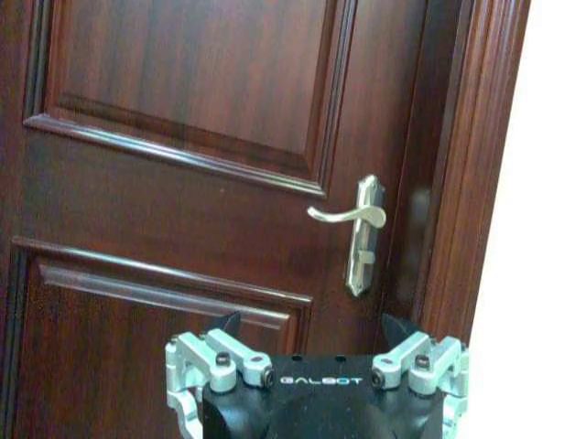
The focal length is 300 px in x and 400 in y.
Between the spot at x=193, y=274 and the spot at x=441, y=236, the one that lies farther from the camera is the spot at x=193, y=274.
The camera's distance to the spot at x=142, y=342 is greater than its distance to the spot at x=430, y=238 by 6.0 cm.
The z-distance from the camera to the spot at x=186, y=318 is 45.5 cm.
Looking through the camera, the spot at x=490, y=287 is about 40.6 cm away.
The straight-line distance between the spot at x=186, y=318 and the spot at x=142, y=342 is 7.1 cm.
